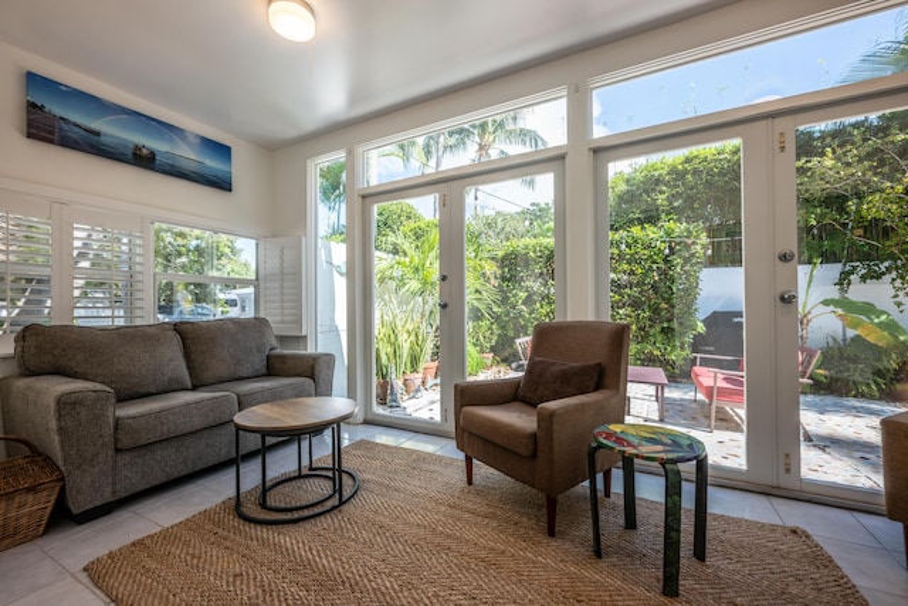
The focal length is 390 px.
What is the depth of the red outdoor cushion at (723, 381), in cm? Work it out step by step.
Edge pixels: (693, 382), (743, 386)
Real span ≈ 28.9 cm
Span in pixels = √((743 - 693)² + (386 - 382)²) = 50 px
Depth = focal length × real span / span in pixels = 390 × 28.9 / 50 = 225.4 cm
